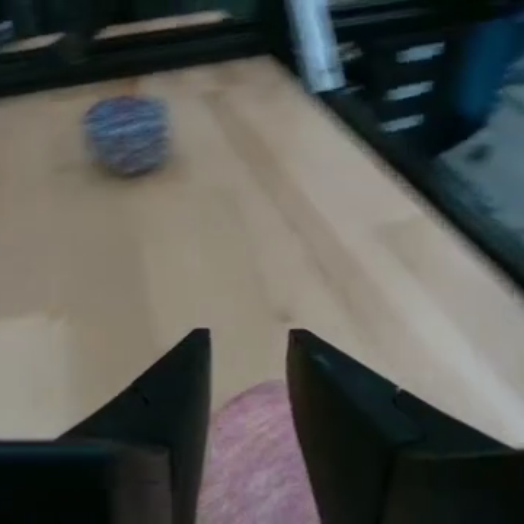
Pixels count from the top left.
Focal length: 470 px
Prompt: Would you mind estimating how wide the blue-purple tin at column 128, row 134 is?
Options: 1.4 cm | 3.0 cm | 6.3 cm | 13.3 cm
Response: 6.3 cm

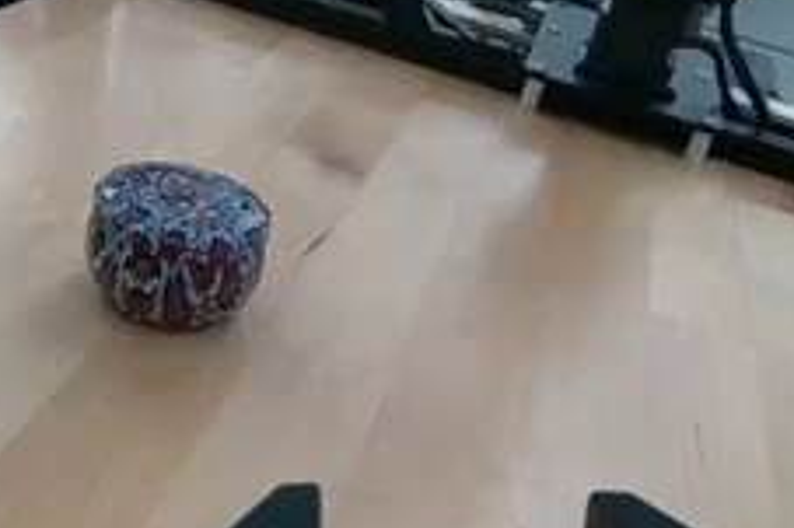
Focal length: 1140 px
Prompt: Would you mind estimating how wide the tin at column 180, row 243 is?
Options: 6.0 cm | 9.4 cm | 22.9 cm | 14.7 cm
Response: 6.0 cm

